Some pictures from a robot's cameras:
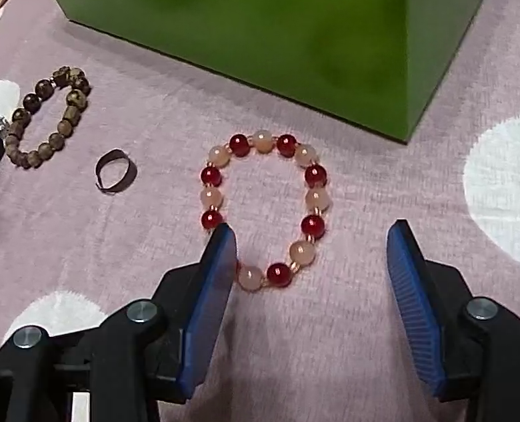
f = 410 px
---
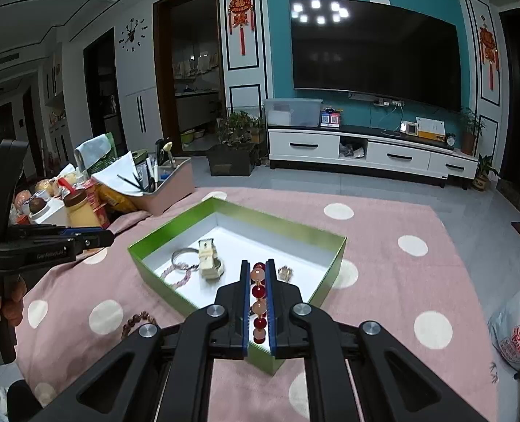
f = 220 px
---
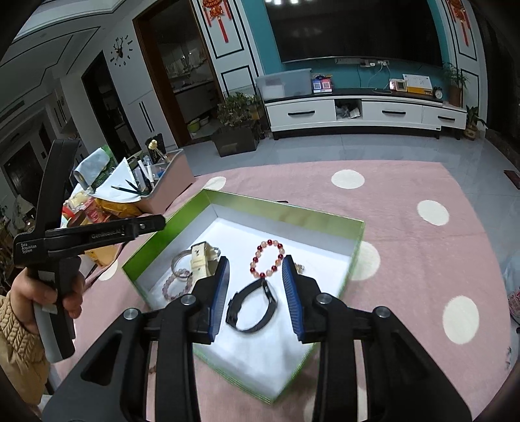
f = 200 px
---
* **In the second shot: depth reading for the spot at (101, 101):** 289 centimeters
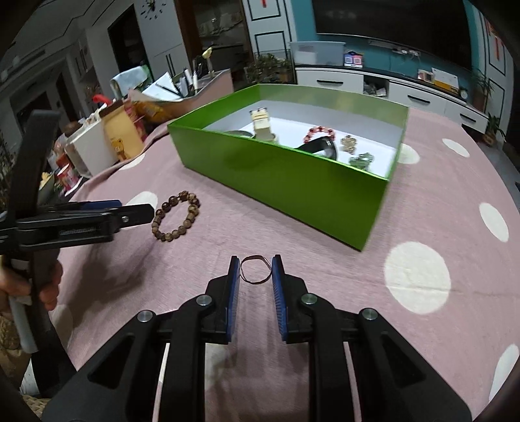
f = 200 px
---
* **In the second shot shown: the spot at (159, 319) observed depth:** 28 centimeters
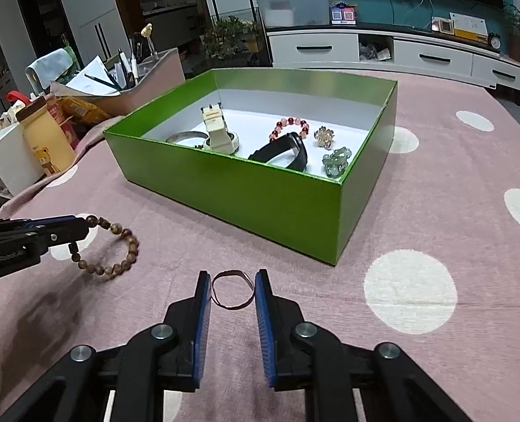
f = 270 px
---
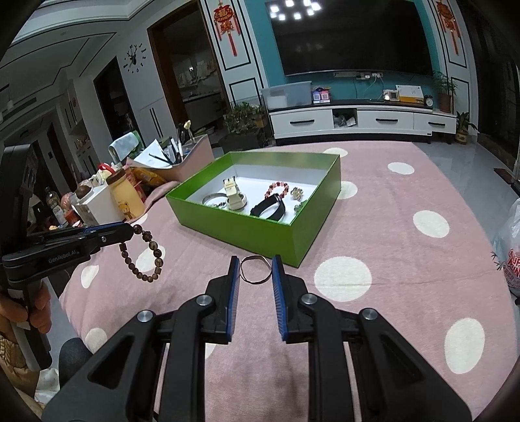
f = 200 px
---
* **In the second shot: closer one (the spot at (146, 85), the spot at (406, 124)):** The spot at (406, 124)
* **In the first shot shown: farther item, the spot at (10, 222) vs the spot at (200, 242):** The spot at (10, 222)
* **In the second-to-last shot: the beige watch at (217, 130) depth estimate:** 27 centimeters
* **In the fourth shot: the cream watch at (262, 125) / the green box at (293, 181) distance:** 11 centimeters
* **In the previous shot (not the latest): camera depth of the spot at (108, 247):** 24 centimeters
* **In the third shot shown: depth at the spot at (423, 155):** 110 centimeters
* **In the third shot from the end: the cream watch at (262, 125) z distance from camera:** 23 centimeters
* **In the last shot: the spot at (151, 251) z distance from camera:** 35 centimeters
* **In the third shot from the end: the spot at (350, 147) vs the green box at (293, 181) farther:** The spot at (350, 147)
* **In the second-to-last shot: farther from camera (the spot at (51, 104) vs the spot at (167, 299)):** The spot at (51, 104)
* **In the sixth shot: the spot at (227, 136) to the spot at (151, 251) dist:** 186 centimeters
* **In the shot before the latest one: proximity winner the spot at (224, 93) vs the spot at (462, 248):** The spot at (462, 248)
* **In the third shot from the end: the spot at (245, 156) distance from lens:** 17 centimeters
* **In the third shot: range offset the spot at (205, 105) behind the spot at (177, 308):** 315 centimeters
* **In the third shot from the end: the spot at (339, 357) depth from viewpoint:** 5 centimeters
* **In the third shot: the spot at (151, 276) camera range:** 29 centimeters
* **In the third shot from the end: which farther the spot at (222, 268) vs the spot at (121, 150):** The spot at (121, 150)
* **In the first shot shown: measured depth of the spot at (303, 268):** 14 centimeters
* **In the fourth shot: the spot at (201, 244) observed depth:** 18 centimeters
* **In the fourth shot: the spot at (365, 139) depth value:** 26 centimeters
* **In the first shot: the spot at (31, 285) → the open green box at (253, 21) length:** 15 centimeters
